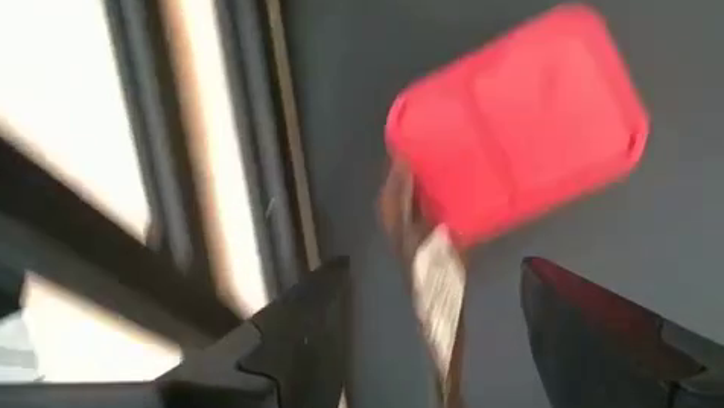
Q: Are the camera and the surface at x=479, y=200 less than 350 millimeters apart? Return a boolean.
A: True
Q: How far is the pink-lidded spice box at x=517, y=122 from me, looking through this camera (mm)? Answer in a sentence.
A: The pink-lidded spice box at x=517, y=122 is at a depth of 136 millimeters.
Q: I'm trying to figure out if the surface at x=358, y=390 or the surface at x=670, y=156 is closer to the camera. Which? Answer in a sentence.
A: Comparing the surface at x=358, y=390 with the surface at x=670, y=156, the nearer to the camera is the surface at x=670, y=156.
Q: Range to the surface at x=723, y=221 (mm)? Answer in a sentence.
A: In this image, the depth of the surface at x=723, y=221 is roughly 202 millimeters.
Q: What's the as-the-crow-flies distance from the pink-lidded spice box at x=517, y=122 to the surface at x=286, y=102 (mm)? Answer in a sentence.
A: The real-world distance between the pink-lidded spice box at x=517, y=122 and the surface at x=286, y=102 is approximately 126 millimeters.
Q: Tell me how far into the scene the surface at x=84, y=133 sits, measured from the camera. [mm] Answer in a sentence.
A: The surface at x=84, y=133 lies at roughly 251 millimeters from the camera.
